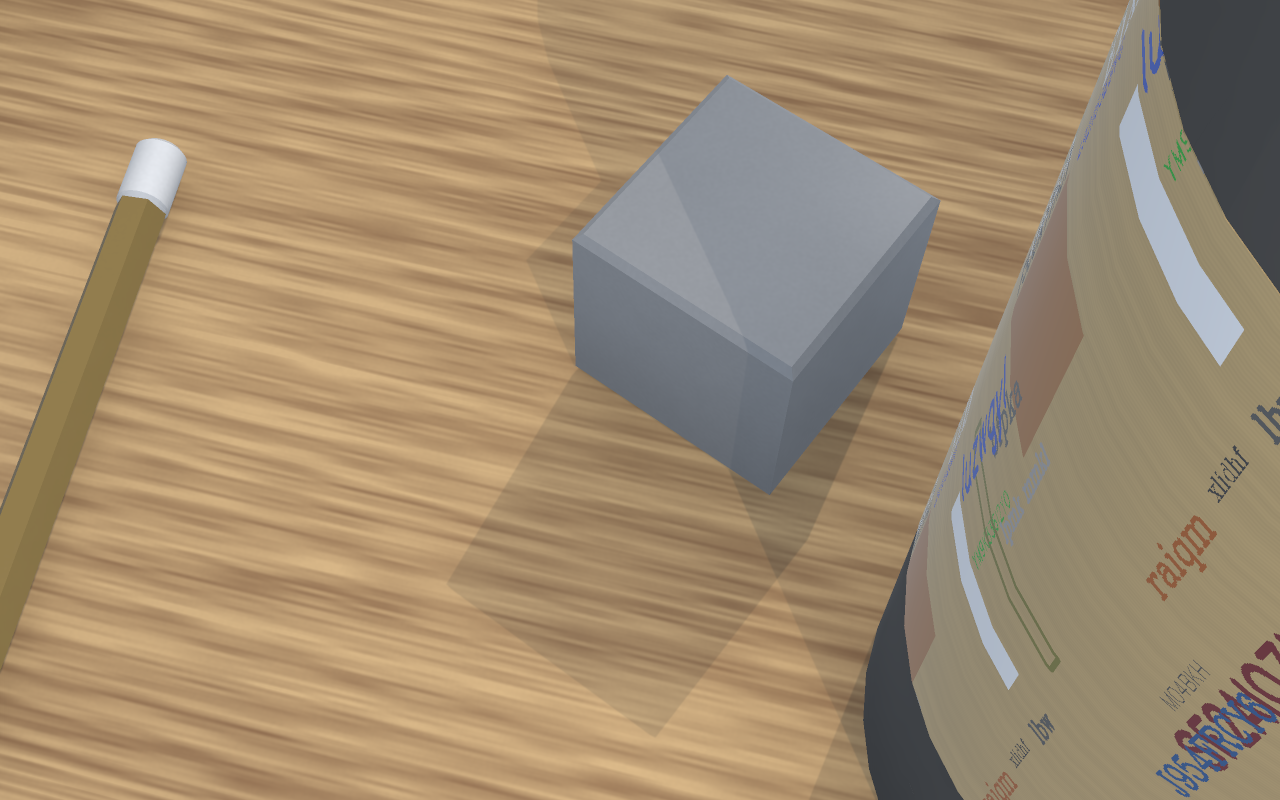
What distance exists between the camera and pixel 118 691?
0.255m

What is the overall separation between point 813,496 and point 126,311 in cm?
12.0

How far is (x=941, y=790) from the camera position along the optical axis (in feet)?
0.710

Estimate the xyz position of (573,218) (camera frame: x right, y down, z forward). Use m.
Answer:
(-0.012, -0.033, 0.299)

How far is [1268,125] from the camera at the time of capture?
105 millimetres

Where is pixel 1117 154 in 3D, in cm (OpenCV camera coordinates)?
(3.7, -1.9, 13.0)

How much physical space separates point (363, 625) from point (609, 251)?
0.071 m

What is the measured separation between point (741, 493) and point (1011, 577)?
0.348 ft

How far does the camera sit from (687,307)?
0.244 m

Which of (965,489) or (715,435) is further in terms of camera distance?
(715,435)

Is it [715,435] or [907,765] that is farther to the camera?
[715,435]

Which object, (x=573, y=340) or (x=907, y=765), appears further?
(x=573, y=340)

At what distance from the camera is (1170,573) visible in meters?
0.138

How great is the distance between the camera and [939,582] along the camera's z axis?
0.198m

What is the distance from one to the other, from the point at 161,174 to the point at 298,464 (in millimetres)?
60

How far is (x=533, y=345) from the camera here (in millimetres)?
286

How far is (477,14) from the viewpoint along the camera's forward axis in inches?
12.68
